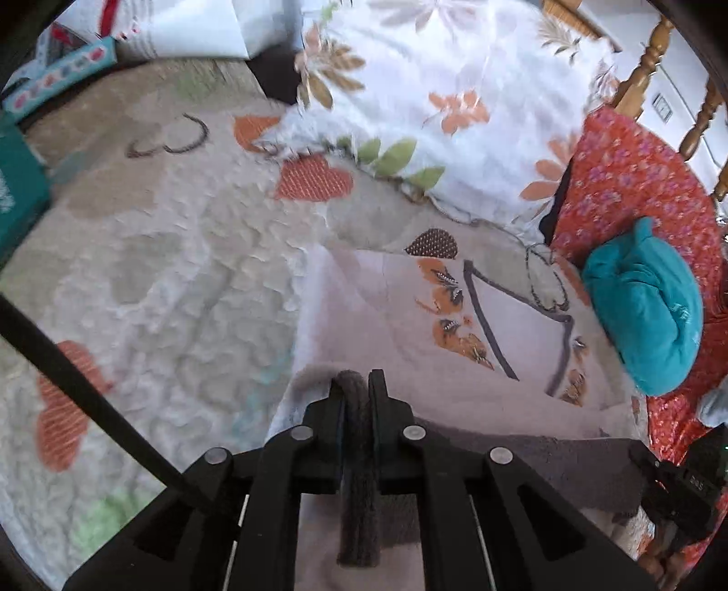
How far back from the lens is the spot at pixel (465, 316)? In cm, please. 26cm
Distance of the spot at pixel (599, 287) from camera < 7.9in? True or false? false
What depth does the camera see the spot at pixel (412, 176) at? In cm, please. 31cm
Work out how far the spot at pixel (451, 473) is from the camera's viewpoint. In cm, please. 6cm
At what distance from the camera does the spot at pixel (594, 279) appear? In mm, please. 376mm
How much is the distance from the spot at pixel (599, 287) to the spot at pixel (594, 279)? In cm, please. 2cm
